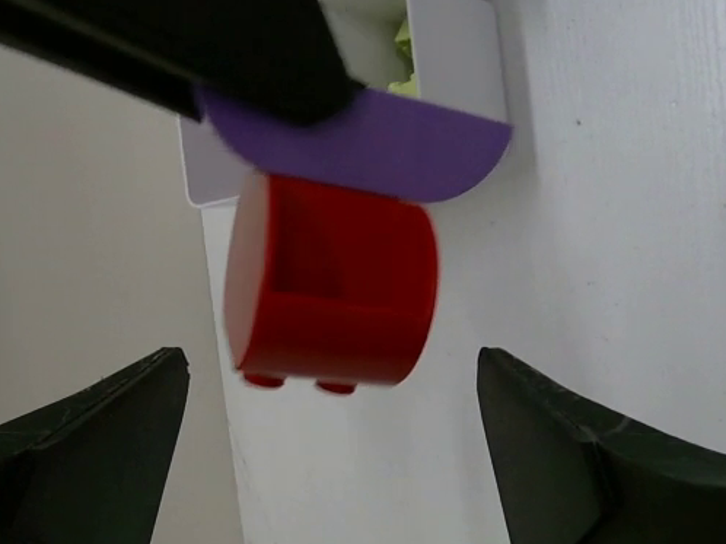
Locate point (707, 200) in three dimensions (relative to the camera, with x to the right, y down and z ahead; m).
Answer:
(0.149, -0.031, 0.250)

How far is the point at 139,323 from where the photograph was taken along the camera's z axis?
611 millimetres

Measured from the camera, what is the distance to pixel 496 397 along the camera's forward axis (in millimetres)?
133

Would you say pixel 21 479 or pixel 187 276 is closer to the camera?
pixel 21 479

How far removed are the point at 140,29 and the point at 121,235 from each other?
56.9 centimetres

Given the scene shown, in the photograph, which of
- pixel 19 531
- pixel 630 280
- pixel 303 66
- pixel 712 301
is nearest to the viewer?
pixel 19 531

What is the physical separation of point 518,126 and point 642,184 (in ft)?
0.26

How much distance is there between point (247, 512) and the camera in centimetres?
64.5

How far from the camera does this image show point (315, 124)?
0.347 feet

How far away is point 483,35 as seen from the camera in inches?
12.51

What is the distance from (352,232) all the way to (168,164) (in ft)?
1.96

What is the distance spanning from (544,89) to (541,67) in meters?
0.01

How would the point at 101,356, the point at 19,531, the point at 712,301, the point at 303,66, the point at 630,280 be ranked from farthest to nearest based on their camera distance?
the point at 101,356 > the point at 630,280 > the point at 712,301 > the point at 303,66 > the point at 19,531

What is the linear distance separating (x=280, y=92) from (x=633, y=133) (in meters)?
0.23

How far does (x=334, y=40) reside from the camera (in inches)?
3.90

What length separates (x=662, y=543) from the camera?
0.06 meters

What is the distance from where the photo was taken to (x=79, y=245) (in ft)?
1.91

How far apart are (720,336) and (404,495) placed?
257 mm

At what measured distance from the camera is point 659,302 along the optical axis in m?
0.27

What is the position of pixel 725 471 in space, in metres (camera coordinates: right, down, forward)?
(0.044, 0.024, 0.068)

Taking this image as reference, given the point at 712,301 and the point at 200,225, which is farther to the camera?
the point at 200,225

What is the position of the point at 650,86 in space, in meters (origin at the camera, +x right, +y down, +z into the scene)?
(0.131, -0.084, 0.265)

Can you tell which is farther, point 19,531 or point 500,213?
point 500,213
